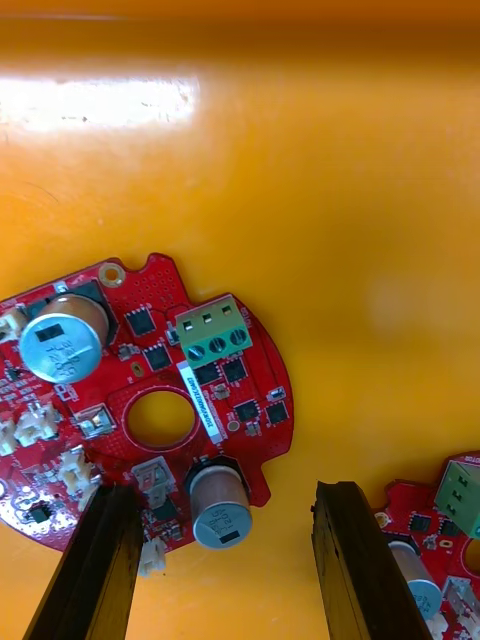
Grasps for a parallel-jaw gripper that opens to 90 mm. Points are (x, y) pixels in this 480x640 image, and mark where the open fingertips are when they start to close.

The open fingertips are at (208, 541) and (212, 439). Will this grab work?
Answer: Yes

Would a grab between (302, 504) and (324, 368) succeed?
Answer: No

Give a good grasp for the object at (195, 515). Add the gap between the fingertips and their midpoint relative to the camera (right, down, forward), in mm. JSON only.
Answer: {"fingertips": [[149, 508], [277, 476]], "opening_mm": 38, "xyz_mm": [-4, 53, 114]}

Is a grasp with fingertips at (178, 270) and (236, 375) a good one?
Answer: Yes

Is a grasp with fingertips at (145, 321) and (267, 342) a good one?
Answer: Yes

